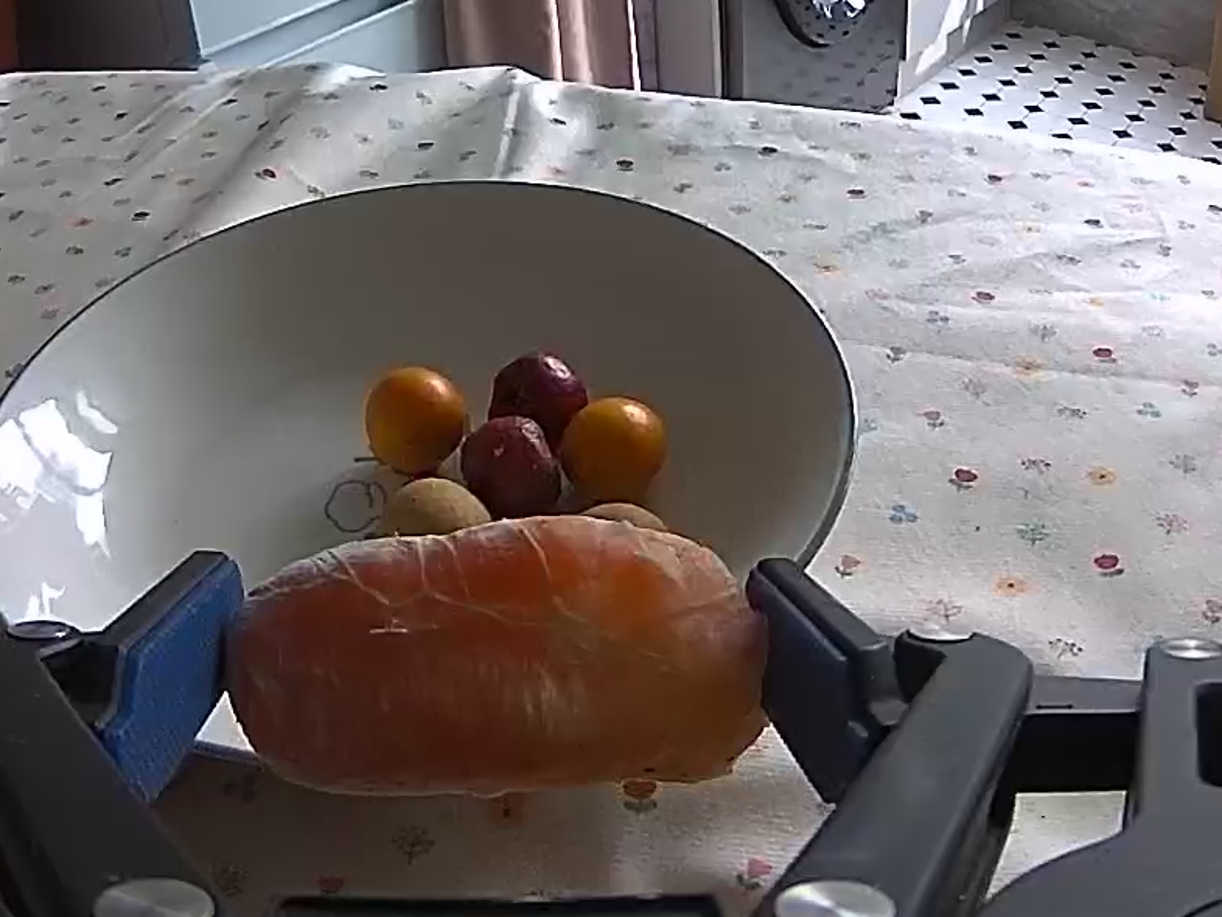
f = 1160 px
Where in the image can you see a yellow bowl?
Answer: not in the image
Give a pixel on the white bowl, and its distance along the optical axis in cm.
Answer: [184, 359], 31.7 centimeters
